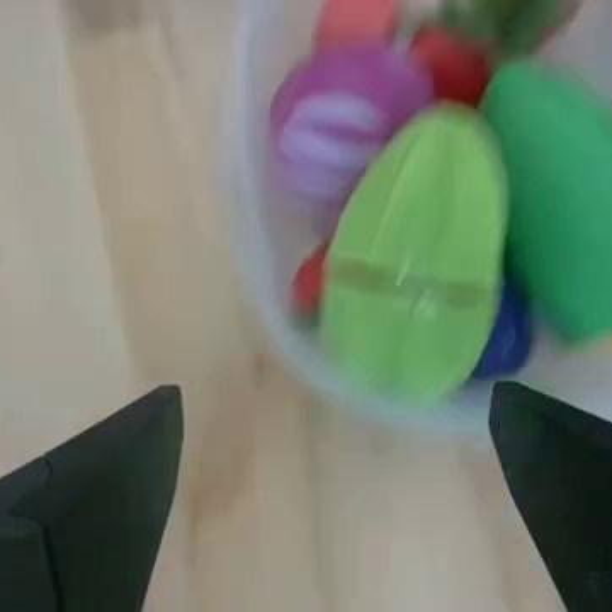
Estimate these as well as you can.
Q: The gripper must shift which way to line up with the light green toy fruit @ x=413, y=269, left or right?
A) right
B) left
A: A
Q: From the wrist camera's point of view, how high or low is the light green toy fruit @ x=413, y=269 relative to the gripper's aim?
A: Up: 1.6 centimetres
Q: What is the forward (approach-axis) distance from the jaw tips to the light green toy fruit @ x=413, y=269?
A) 1.3 centimetres
B) 2.3 centimetres
C) 4.0 centimetres
A: C
